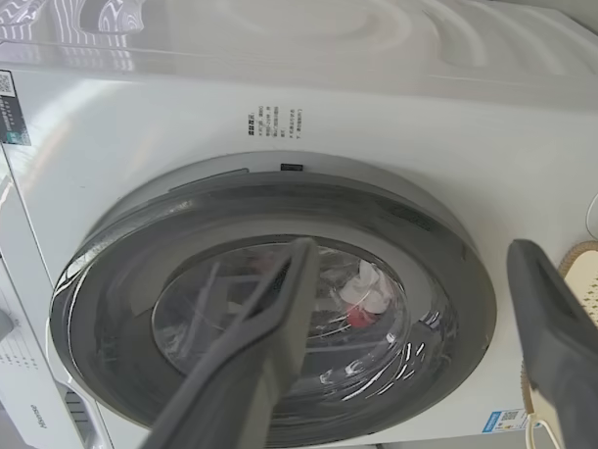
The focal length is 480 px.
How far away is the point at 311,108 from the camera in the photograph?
1.344 feet

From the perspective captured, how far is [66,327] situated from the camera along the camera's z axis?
0.500 meters

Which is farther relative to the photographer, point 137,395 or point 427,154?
point 137,395

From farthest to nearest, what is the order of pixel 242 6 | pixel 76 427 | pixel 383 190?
pixel 76 427, pixel 242 6, pixel 383 190

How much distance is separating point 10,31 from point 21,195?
0.469ft

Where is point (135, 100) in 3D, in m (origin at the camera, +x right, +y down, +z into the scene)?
(-0.133, -0.103, 0.417)

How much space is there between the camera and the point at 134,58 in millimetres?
423

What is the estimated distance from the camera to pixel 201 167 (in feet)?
1.460

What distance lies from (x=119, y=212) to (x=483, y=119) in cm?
33.6

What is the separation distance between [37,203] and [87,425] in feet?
1.134

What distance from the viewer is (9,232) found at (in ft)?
1.651

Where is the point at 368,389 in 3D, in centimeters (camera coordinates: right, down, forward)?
(9.3, 21.8, 66.0)

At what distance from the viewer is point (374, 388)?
656mm

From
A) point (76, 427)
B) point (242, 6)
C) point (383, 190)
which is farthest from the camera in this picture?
point (76, 427)

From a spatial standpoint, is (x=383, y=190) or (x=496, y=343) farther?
(x=496, y=343)

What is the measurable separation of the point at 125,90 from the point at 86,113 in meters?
0.041

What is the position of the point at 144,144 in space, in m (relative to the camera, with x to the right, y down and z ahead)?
(-0.131, -0.071, 0.441)

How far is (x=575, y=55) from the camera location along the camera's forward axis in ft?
1.552

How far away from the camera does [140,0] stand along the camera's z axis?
529 millimetres

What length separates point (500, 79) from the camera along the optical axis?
420 millimetres

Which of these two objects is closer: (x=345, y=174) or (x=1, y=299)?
(x=345, y=174)

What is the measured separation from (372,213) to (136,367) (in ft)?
1.056

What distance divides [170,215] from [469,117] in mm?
269
